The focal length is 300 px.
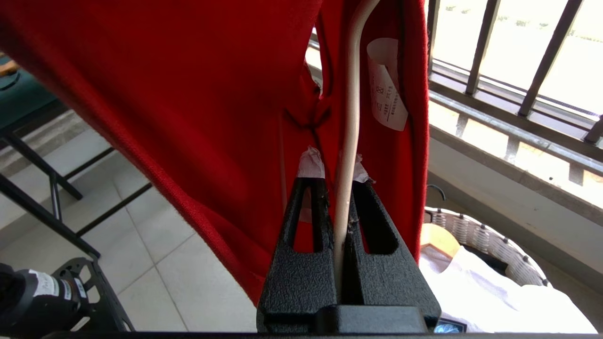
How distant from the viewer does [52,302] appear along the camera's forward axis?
436 mm

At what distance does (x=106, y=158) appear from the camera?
4.910 feet

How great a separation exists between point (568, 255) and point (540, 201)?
17.5cm

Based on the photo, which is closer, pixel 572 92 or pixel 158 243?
pixel 572 92

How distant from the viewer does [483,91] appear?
2.465 ft

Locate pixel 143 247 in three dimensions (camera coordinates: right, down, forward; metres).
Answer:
(-0.592, 0.288, 1.127)

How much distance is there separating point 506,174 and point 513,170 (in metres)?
0.024

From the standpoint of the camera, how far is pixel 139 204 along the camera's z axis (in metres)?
1.261

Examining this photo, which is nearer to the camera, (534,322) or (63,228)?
(534,322)

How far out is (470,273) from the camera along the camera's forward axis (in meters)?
0.503

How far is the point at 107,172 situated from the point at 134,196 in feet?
1.444

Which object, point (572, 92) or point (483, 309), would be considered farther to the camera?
point (572, 92)

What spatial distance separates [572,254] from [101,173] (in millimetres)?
1754

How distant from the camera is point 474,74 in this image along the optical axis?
708 millimetres

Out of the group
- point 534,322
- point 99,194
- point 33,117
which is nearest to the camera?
point 534,322

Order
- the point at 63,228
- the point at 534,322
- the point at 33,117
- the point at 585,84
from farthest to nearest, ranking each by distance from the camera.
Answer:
the point at 63,228 → the point at 33,117 → the point at 585,84 → the point at 534,322

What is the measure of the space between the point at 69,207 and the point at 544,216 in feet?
5.675

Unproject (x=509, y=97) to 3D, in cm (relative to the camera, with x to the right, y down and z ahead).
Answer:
(48.2, -17.0, 71.6)

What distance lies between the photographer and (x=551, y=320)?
0.423 m

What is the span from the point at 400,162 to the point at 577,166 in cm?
74.8

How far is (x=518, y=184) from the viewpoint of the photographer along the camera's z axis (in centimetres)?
69.7

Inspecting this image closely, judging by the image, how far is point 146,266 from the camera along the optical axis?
1077 mm

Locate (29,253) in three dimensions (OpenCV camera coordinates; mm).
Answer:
(-1134, 346, 1256)
